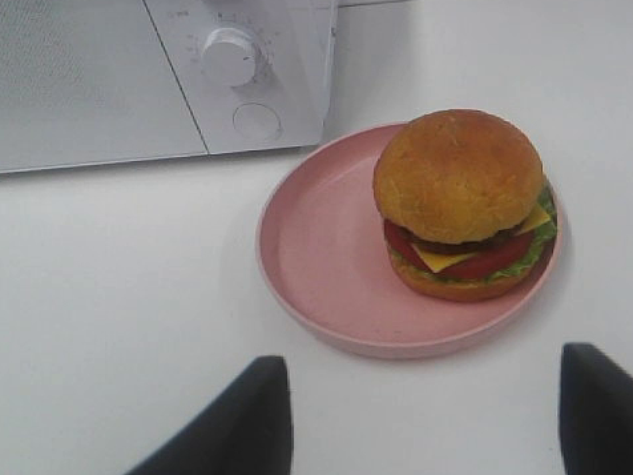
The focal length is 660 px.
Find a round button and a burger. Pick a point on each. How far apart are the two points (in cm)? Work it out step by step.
Round button: pixel (255, 120), depth ≈ 51.3 cm
Burger: pixel (464, 202), depth ≈ 37.3 cm
Offset in the image plane ≈ 16.5 cm
Depth offset = 51.3 - 37.3 = 14.0 cm
Total distance = √(offset in the image plane² + depth offset²) = √(16.5² + 14.0²) = 21.6 cm
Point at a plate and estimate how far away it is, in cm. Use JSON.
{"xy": [329, 273], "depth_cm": 45.0}
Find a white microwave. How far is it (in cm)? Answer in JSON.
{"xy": [145, 43], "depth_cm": 46.1}
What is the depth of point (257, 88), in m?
0.491
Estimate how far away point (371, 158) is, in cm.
52.4
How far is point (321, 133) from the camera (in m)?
0.529
